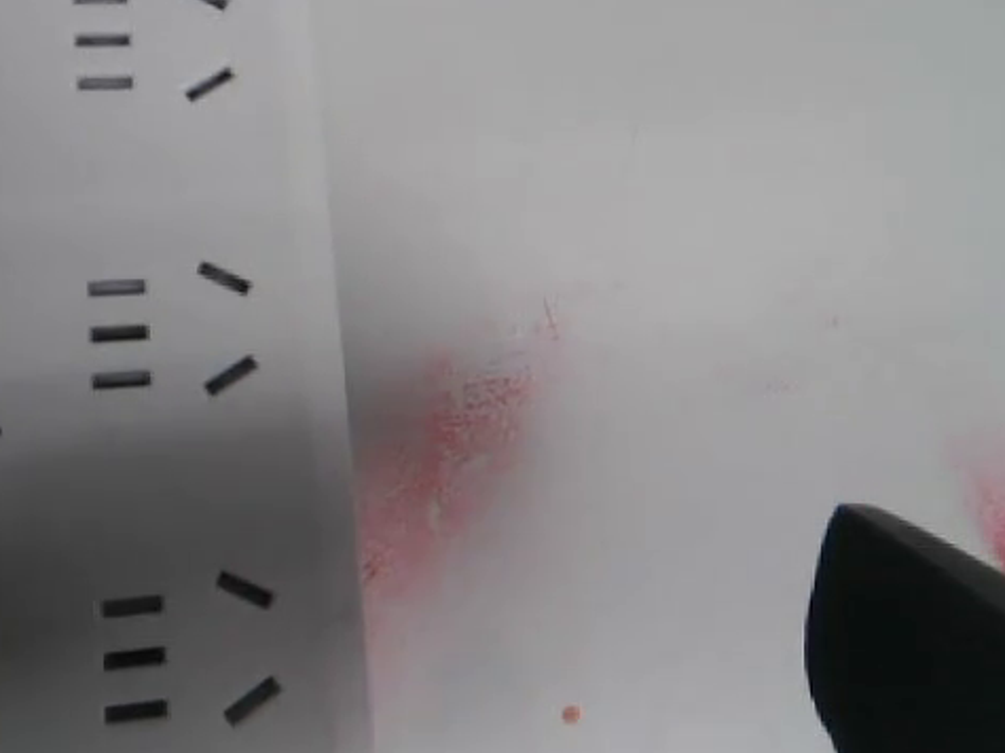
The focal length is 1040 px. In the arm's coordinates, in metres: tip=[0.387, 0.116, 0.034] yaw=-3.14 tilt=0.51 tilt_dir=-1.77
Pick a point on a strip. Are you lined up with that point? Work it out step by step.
Strip: at (269, 688)
Where the gripper would land: (352, 604)
Error right in the image ≈ -0.012 m
Error up in the image ≈ -0.010 m
Image right, in the arm's axes = (cos(yaw), sin(yaw)) = (cos(-3.14), sin(-3.14)) = (-1.000, -0.002)
Image up, in the arm's axes = (-sin(yaw), cos(yaw)) = (0.002, -1.000)
Move = error right × image right + error up × image up = -0.012 × (-1.000, -0.002) + (-0.010) × (0.002, -1.000) = (0.012, 0.010) m
Target = tip + move = (0.387, 0.116) + (0.012, 0.010) = (0.399, 0.126) m
Distance to move = √(0.012² + 0.010²) = 0.016 m
Lined up (within 0.02 m)? 0.016 < 0.02, so yes
